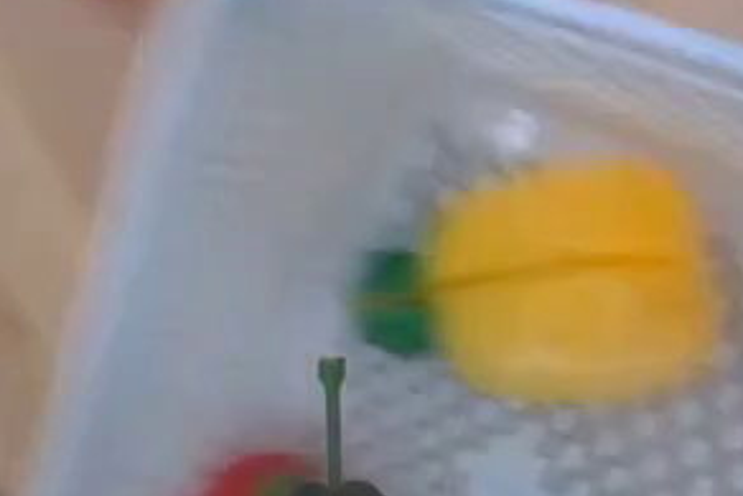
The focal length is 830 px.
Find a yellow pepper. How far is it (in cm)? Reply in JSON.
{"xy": [568, 281], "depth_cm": 14.8}
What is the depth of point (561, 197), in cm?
14.9
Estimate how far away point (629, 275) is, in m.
0.14
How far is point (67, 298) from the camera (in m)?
0.27
